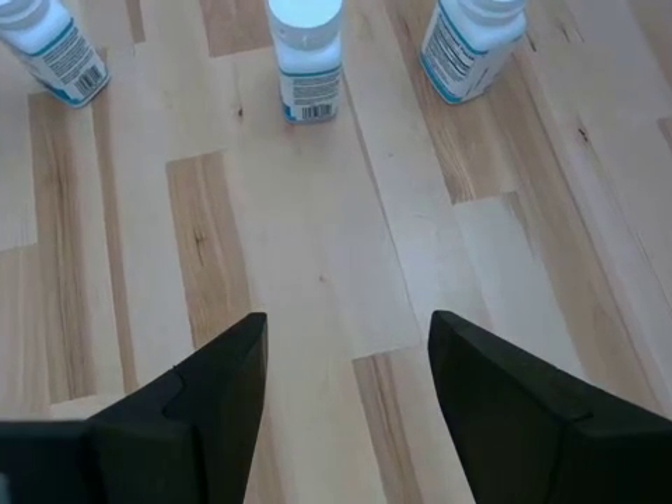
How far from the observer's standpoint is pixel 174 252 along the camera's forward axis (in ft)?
0.916

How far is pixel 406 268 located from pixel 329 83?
0.120m

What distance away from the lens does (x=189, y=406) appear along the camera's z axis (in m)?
0.062

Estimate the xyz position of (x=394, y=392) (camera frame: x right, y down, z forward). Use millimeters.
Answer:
(33, 80, 263)

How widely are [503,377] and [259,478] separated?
212mm

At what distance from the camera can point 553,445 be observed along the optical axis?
62 millimetres

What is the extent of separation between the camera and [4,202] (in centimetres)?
28.3

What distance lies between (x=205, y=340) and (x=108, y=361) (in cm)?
5.8

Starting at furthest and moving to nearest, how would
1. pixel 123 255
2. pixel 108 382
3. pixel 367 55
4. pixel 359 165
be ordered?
1. pixel 367 55
2. pixel 359 165
3. pixel 123 255
4. pixel 108 382

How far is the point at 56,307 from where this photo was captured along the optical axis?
26.6 centimetres

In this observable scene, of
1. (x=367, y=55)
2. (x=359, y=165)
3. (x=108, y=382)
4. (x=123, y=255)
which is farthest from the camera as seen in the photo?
(x=367, y=55)

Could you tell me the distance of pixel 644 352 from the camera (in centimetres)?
27.6

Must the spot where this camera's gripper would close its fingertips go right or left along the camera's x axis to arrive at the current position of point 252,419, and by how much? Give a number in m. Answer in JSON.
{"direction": "left", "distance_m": 0.020}

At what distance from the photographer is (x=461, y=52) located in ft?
0.902

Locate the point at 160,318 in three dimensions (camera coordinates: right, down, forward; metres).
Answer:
(-0.106, 0.040, 0.267)

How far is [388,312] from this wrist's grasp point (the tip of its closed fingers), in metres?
0.169

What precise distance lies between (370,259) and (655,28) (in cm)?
27.4

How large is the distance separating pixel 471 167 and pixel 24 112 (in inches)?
12.07

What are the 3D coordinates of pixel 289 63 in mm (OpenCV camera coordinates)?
(-26, -104, 252)

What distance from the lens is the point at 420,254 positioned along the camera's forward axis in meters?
0.287

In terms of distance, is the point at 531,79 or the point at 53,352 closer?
the point at 53,352

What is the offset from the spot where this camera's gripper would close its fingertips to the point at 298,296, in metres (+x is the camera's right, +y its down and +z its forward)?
(-0.027, 0.007, 0.166)

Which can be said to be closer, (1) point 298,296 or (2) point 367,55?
(1) point 298,296

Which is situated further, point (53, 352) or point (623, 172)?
point (623, 172)

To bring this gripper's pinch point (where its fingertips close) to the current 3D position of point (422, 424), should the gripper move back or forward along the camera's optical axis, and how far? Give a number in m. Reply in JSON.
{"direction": "forward", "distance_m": 0.149}

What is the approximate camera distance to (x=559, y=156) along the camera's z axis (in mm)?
310

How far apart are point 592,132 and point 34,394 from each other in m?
0.389
